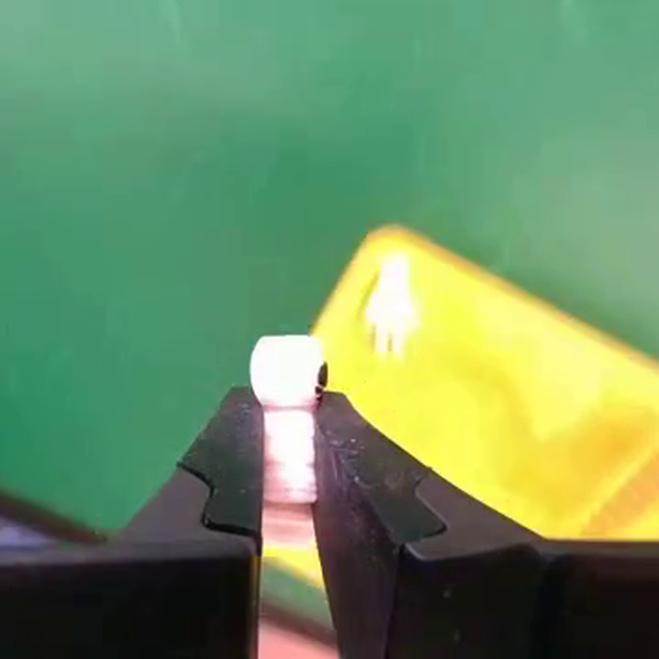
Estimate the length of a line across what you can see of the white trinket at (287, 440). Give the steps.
Physical size ≈ 3.0 cm
Edge pixels: (287, 335), (287, 502)
Size in the image = 502 - 335 = 167 px
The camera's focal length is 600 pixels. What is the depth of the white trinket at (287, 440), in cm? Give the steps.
Depth = focal length · physical size / size in the image = 600 · 3.0 / 167 = 10.8 cm
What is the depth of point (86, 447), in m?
0.269
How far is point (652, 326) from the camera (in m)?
0.210
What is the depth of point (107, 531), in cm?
28.6
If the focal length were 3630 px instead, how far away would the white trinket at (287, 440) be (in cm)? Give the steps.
Depth = focal length · physical size / size in the image = 3630 · 3.0 / 167 = 65.2 cm
